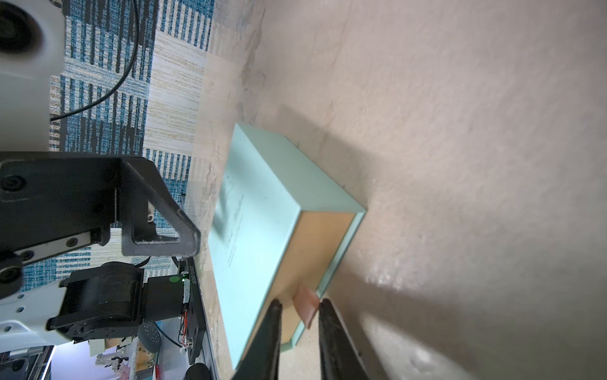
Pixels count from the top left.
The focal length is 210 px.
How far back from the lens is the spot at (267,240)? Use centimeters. Roughly 9.1cm
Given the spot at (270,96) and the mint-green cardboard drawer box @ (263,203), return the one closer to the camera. The mint-green cardboard drawer box @ (263,203)
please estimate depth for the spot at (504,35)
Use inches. Roughly 2.4in
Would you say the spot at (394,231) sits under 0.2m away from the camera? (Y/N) Y
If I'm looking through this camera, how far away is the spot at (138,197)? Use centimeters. Roughly 15.4cm
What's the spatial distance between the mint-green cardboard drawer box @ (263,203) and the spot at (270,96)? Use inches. Roughly 4.7in
